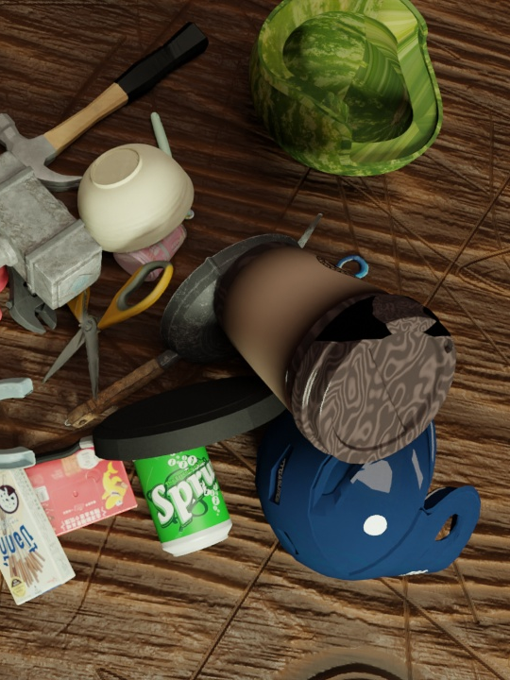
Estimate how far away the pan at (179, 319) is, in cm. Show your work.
Opposite edges: (66, 424), (305, 239)
Actual size ≈ 36.3 cm
Size in the image = √((305 − 66)² + (424 − 239)²) = 302 px
Focal length ≈ 870 px
Distance from the camera = focal length × actual size / size in the image = 870 × 36.3 / 302 = 104.6 cm
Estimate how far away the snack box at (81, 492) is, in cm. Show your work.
Opposite edges: (39, 501), (126, 470)
Actual size ≈ 11.0 cm
Size in the image = √((126 − 39)² + (501 − 470)²) = 92 px
Distance from the camera = focal length × actual size / size in the image = 870 × 11.0 / 92 = 104.0 cm
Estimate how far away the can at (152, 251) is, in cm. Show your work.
Opposite edges: (117, 263), (186, 232)
Actual size ≈ 9.7 cm
Size in the image = √((186 − 117)² + (263 − 232)²) = 76 px
Distance from the camera = focal length × actual size / size in the image = 870 × 9.7 / 76 = 111.0 cm
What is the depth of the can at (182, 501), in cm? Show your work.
Opposite edges: (169, 454), (202, 549)
Actual size ≈ 12.0 cm
Size in the image = √((202 − 169)² + (549 − 454)²) = 101 px
Distance from the camera = focal length × actual size / size in the image = 870 × 12.0 / 101 = 103.4 cm
